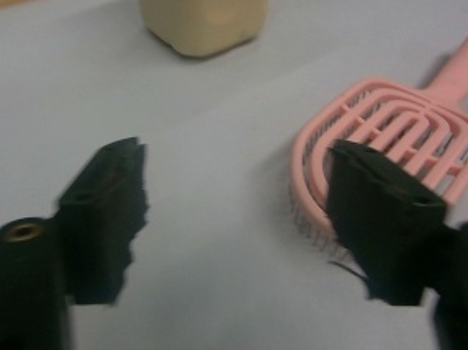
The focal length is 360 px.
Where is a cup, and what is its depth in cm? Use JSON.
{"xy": [205, 0], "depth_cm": 22.8}
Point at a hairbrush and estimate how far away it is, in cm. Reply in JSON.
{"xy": [403, 128], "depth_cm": 18.3}
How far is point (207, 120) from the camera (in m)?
0.227
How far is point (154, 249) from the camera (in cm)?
17.0
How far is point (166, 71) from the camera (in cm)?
26.0
